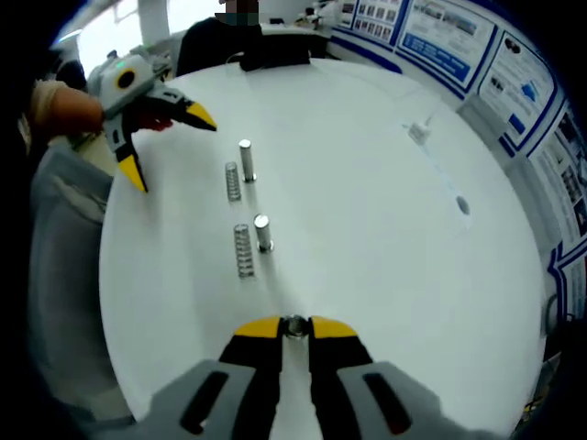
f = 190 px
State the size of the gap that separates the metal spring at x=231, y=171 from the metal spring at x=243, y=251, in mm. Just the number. 32
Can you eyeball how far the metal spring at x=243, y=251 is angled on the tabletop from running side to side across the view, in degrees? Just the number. 78
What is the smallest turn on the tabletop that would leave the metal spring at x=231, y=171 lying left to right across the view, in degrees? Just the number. 74
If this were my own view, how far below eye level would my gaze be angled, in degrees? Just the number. 62
